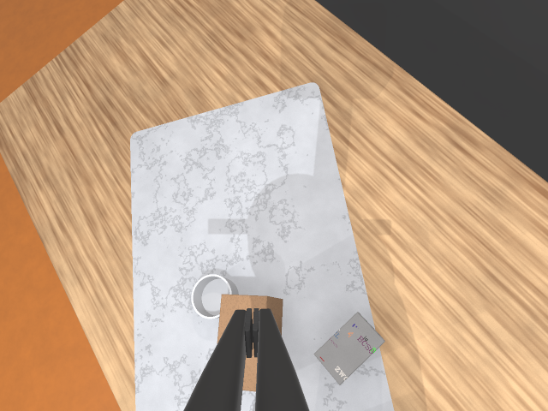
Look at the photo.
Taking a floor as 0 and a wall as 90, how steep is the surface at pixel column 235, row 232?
roughly 0 deg
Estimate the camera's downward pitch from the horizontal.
roughly 68 deg
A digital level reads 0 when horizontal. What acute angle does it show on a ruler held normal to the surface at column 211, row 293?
roughly 90 deg
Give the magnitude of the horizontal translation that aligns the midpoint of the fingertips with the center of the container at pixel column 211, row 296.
roughly 13.0 cm
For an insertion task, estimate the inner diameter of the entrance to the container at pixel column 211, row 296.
roughly 4.6 cm
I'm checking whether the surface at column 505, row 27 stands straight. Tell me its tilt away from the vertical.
roughly 0 deg
